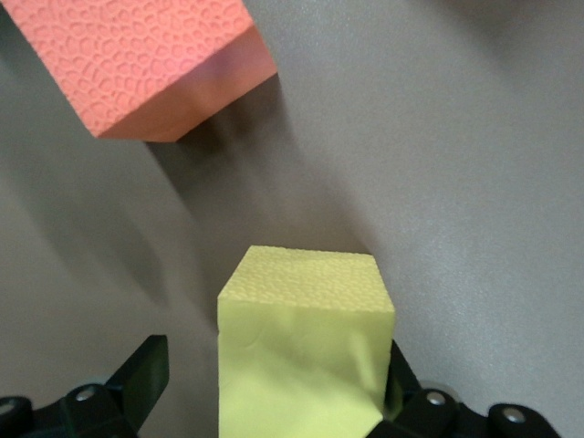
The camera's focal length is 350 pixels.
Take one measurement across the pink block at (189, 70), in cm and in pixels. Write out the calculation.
True size ≈ 8.1 cm
Edges: (48, 70), (276, 70)
Apparent size = 276 - 48 = 228 px
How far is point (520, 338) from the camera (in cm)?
17.4
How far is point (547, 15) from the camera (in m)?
0.144
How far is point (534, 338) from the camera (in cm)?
17.4
